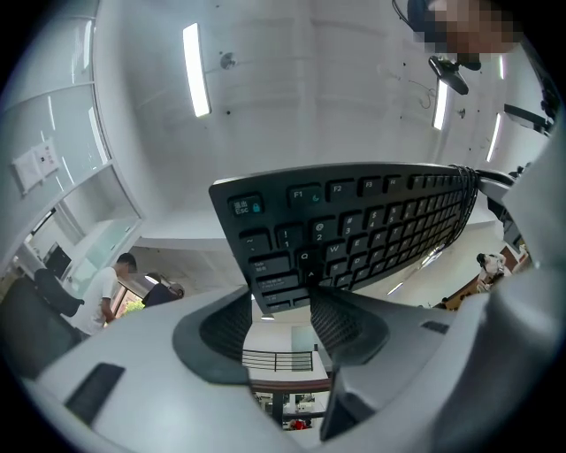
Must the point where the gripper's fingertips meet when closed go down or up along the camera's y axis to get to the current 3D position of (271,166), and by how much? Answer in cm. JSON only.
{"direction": "up", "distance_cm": 113.1}

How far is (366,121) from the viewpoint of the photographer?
70.68 inches

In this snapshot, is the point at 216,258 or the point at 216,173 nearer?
the point at 216,173

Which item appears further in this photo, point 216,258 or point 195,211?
point 216,258

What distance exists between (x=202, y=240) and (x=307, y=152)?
2.236 m

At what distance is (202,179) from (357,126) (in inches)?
123.43

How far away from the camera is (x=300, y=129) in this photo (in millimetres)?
2017

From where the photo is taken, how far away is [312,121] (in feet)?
6.330

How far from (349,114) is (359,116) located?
185mm

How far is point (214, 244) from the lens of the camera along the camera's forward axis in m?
1.540

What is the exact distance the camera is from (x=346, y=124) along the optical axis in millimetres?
1897

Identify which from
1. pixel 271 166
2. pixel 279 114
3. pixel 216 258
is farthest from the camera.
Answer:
pixel 216 258

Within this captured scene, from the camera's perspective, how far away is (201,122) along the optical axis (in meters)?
1.785

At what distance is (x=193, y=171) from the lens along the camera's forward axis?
2275 mm

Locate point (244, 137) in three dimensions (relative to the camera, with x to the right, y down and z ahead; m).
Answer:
(-0.666, -1.513, 2.075)

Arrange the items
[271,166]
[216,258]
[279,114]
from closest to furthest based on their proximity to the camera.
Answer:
[279,114] < [271,166] < [216,258]

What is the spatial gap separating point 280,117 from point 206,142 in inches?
54.98

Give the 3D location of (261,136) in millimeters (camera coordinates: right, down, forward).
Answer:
(-367, -1519, 2088)

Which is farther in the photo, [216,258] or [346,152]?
[216,258]

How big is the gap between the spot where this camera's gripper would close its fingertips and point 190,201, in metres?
2.704

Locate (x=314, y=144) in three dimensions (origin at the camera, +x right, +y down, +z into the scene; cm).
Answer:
(58.3, -142.7, 218.4)

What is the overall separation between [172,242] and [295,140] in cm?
258.5

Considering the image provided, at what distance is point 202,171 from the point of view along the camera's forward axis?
232.2cm

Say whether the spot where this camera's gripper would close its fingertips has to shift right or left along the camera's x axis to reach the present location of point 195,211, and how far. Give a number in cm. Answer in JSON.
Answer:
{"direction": "left", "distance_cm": 146.3}

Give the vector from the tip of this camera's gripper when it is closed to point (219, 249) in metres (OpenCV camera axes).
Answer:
(-0.802, 0.278, 1.478)

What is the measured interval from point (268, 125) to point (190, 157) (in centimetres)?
157.8

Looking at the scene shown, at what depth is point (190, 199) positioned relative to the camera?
218.3 cm
